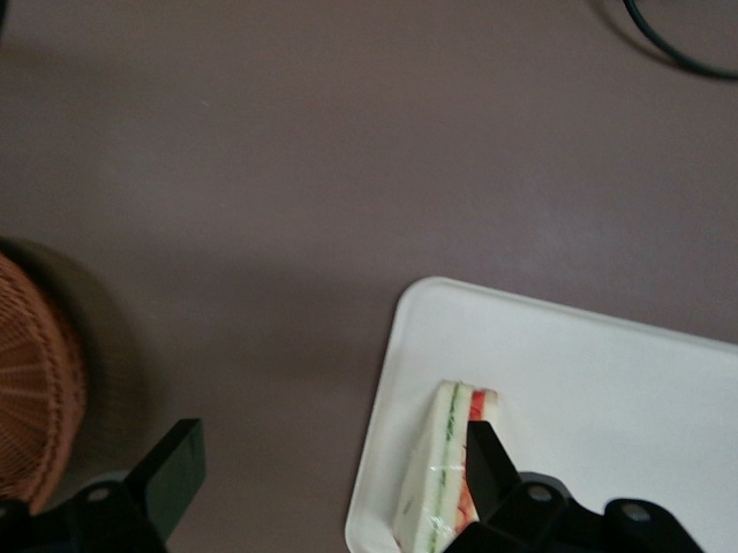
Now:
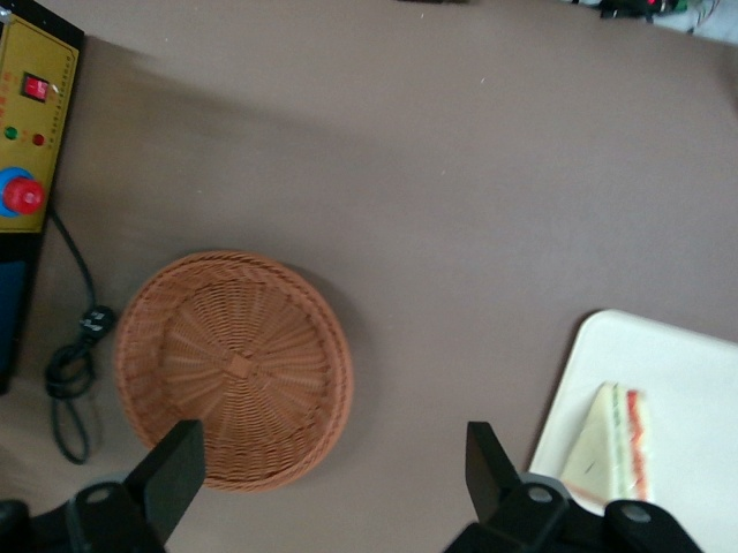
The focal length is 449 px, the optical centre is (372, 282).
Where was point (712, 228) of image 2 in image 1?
[566, 157]
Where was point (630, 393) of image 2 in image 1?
[476, 394]
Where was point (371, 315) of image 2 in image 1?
[129, 301]
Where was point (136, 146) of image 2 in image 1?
out of view
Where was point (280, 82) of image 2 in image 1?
out of view
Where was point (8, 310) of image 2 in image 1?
out of view
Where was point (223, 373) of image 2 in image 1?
out of view
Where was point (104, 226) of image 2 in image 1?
out of view
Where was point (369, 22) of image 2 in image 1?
out of view
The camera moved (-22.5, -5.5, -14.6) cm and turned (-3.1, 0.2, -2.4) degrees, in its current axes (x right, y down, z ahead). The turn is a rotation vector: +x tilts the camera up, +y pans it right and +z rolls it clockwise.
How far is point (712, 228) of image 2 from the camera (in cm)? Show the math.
In image 1: (566, 157)
Lens distortion: small
With the camera's turn undone = (566, 157) rotated by (3.1, -0.2, 2.4) degrees = (573, 139)
Shift in x = 573 - 712 = -139 px
Pixels from centre = 573 - 372 = 201 px
Depth = (focal length · move right - pixels from centre · move ahead) / shift = (449 · (-22.5) - 201 · (-14.6)) / (-139) = (-10102.5 - (-2934.6)) / (-139) = -7167.9 / (-139) = 51.6 cm
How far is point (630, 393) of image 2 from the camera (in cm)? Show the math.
In image 1: (476, 394)
Lens distortion: small
With the camera's turn undone = (476, 394) rotated by (3.1, -0.2, 2.4) degrees = (469, 373)
Shift in x = 469 - 630 = -161 px
Pixels from centre = 469 - 372 = 97 px
Depth = (focal length · move right - pixels from centre · move ahead) / shift = (449 · (-22.5) - 97 · (-14.6)) / (-161) = (-10102.5 - (-1416.2)) / (-161) = -8686.3 / (-161) = 54.0 cm
